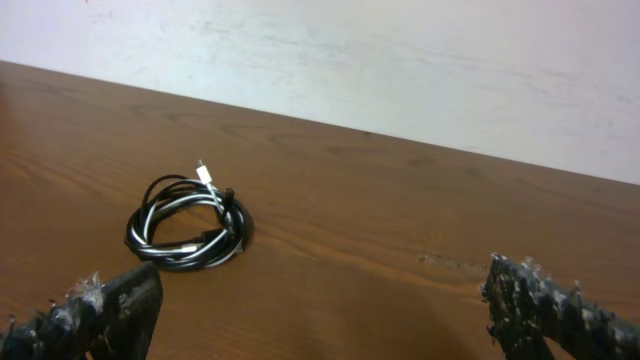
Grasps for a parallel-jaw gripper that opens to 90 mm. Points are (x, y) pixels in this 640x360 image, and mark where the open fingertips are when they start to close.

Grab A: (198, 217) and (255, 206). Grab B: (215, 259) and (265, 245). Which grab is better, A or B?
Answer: A

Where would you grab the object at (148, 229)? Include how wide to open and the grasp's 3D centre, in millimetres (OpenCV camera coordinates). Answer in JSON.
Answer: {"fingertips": [[205, 215], [250, 207]], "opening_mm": 51, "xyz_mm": [-101, 38, 371]}

